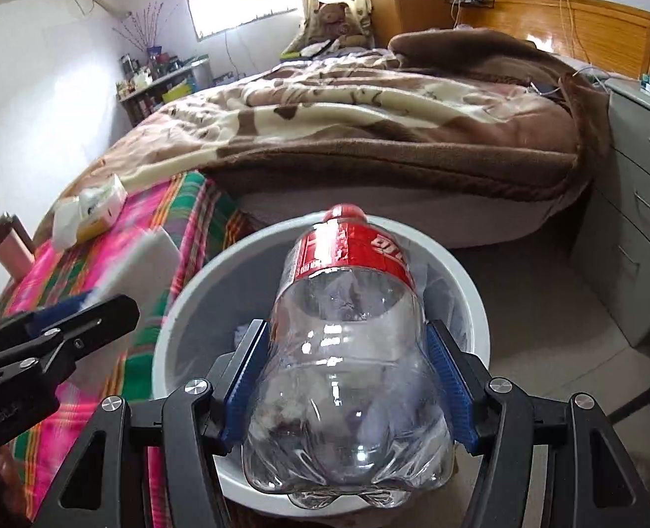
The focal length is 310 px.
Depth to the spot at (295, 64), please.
142.3 centimetres
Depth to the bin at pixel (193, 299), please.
24.7 centimetres
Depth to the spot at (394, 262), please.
11.4 centimetres
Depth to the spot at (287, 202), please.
52.0 centimetres
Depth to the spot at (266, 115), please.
70.2 centimetres
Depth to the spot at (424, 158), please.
46.9 centimetres
